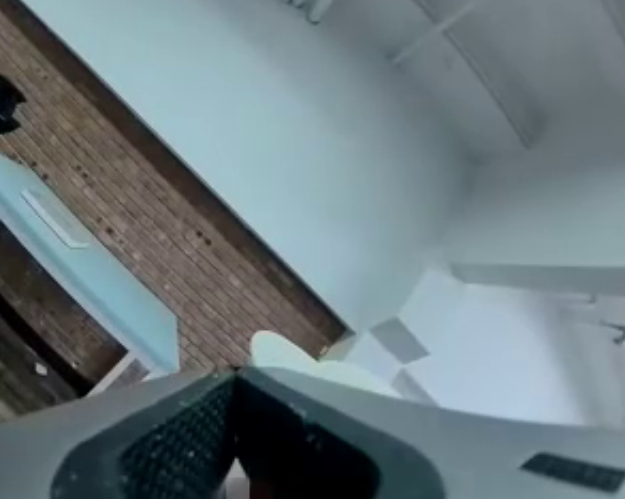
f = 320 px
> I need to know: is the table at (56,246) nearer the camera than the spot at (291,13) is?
yes
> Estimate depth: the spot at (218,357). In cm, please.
192.9 cm
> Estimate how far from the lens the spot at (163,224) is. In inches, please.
69.1 in
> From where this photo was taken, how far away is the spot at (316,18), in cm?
195.7 cm
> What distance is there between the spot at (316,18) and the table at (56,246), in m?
2.180 m
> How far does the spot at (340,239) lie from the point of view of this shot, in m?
2.090 m
